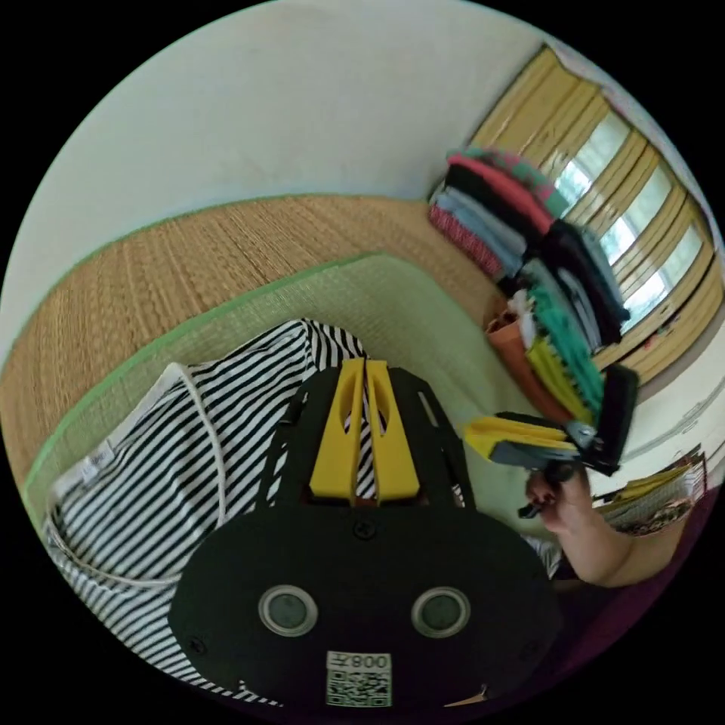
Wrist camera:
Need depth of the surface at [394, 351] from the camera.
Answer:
The camera is 14 in from the surface at [394, 351].
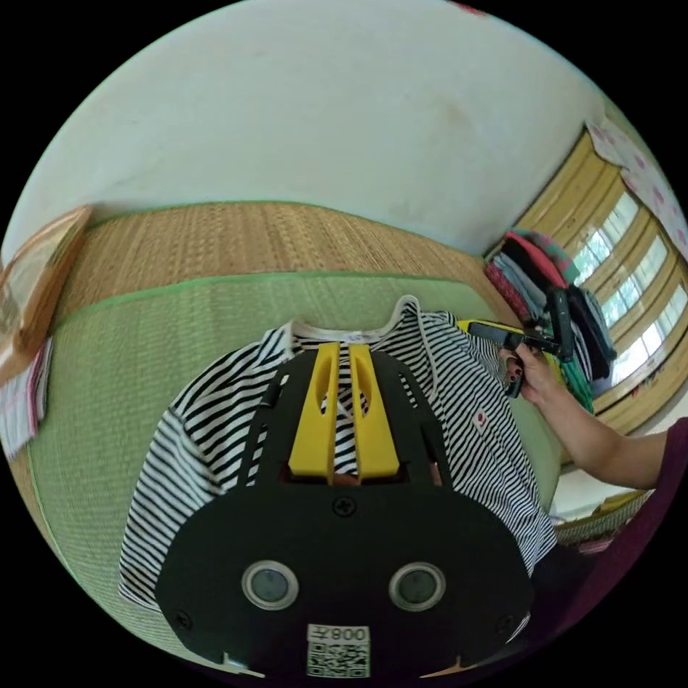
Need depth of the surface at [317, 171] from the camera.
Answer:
The camera is 20 in from the surface at [317, 171].
